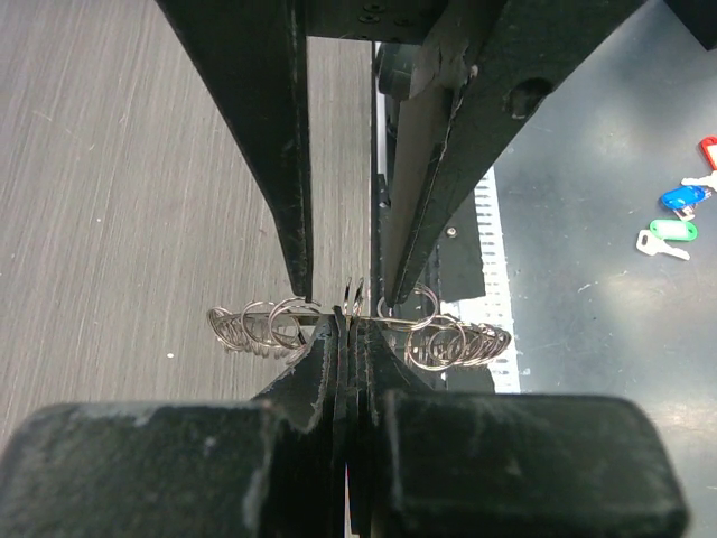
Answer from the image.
- closest to lens, pixel (28, 126) or pixel (118, 385): Pixel (118, 385).
- pixel (695, 82) depth: 52.4 cm.
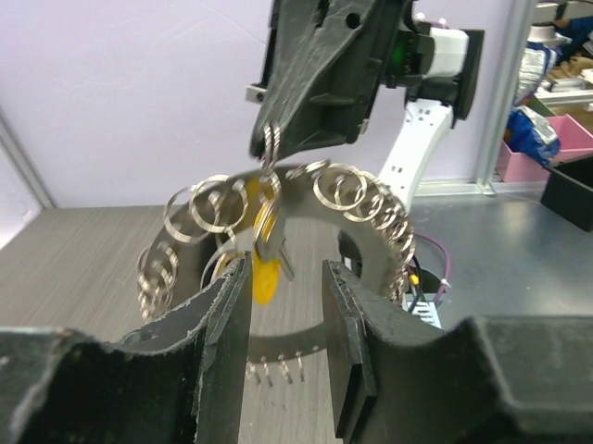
- closest to lens, pixel (298, 97) or pixel (483, 169): Pixel (298, 97).
- pixel (234, 430) depth: 10.8 cm.
